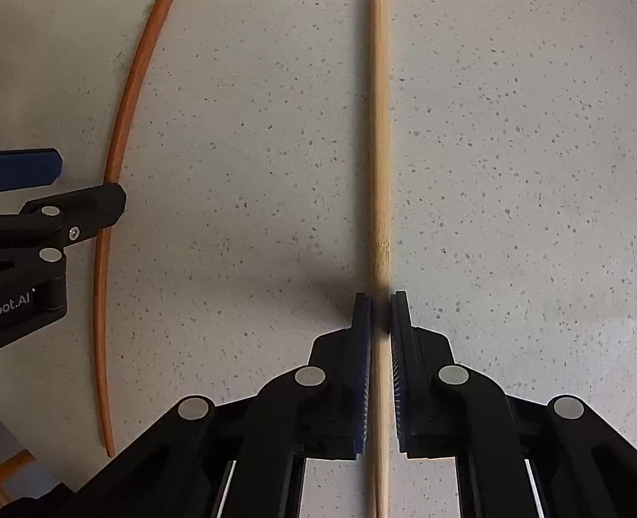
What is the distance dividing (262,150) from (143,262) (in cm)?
7.5

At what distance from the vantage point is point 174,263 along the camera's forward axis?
0.507 feet

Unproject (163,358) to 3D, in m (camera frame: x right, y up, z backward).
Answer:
(-0.073, -0.047, -0.162)

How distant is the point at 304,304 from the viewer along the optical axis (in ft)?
0.468

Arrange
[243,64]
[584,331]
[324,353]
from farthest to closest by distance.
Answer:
[243,64], [584,331], [324,353]

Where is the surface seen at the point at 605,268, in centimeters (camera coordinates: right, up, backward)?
(11.0, -0.7, -11.5)

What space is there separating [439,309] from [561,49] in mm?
117

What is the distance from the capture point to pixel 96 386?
0.175 m

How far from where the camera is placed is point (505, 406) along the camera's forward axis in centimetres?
6.7

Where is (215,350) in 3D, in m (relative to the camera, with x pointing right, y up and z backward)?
(-0.045, -0.040, -0.154)

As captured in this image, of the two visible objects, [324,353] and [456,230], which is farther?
[456,230]

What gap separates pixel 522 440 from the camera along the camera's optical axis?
0.065m

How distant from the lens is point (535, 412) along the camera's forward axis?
0.069 meters

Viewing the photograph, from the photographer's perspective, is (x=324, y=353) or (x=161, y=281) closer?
(x=324, y=353)

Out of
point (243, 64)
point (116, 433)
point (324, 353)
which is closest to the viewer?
point (324, 353)

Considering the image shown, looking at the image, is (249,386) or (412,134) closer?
(412,134)

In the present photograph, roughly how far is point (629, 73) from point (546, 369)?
13.1 cm

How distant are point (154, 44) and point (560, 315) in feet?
0.710

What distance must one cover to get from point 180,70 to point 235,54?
1.11 inches

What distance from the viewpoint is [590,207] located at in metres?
0.114

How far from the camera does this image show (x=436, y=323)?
0.434 ft

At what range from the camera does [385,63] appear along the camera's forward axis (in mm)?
126

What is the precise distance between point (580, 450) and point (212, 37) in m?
0.189
